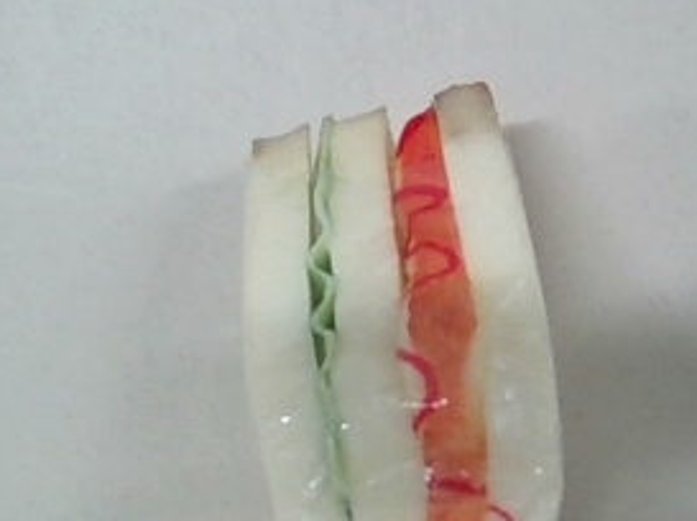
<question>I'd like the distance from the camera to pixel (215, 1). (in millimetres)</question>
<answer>Maybe 225 mm.</answer>
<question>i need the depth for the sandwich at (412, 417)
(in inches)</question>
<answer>Looks like 5.3 in.</answer>
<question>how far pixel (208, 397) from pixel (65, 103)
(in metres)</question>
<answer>Roughly 0.071 m.</answer>
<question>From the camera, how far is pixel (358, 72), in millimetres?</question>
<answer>Estimated at 222 mm.</answer>
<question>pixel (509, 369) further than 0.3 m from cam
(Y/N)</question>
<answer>N</answer>
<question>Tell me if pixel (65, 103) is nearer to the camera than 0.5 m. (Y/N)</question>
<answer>Y</answer>
